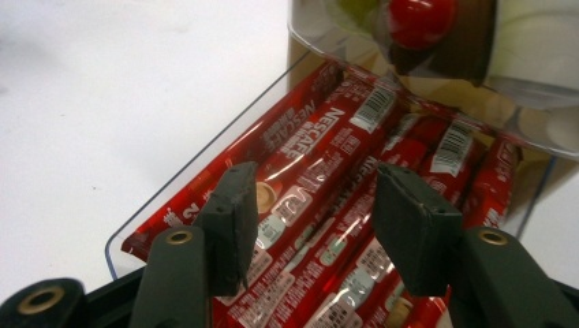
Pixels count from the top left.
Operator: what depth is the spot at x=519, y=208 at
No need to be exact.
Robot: 12 cm
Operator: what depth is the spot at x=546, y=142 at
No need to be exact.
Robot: 10 cm
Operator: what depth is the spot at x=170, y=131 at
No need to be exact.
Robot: 24 cm
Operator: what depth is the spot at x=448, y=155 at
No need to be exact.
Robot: 13 cm
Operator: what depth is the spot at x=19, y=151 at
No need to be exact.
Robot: 22 cm
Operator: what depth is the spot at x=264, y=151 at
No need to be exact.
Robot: 14 cm
